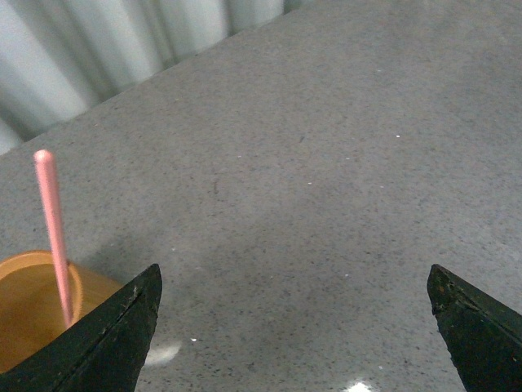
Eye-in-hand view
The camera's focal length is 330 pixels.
### Tell me the sideways offset of the holder at (28, 306) relative to the end effector. Give it in m.
0.187 left

### How far across, left or right, is the chopstick at (53, 229) from the jaws? Give it in m.
0.125 left

### How far forward is the holder at (28, 306), measured from the fingertips along where the gripper points? Give it in m. Digits only.
0.097

### distance from camera to the chopstick at (53, 229)? Give it in m. Digits only.
0.180

